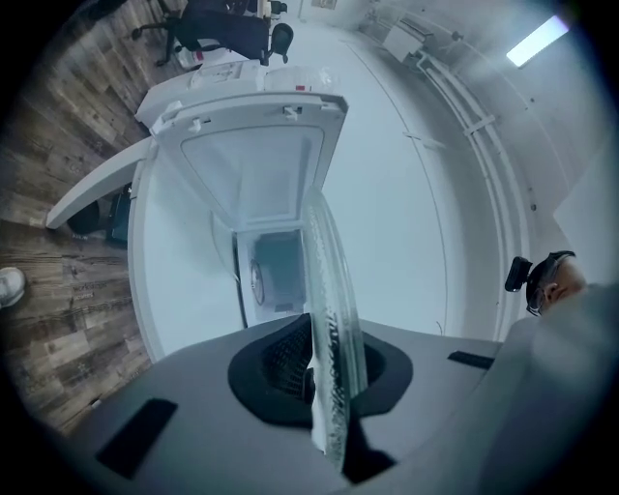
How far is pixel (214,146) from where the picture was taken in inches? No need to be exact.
About 6 inches.
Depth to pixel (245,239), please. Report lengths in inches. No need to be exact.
About 19 inches.
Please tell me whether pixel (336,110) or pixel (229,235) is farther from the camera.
Pixel (229,235).
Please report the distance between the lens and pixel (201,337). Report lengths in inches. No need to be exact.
About 8 inches.
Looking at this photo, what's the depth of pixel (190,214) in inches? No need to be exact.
About 9 inches.
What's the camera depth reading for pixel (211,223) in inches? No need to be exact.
About 13 inches.
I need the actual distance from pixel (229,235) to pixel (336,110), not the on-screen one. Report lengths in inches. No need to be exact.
About 17 inches.
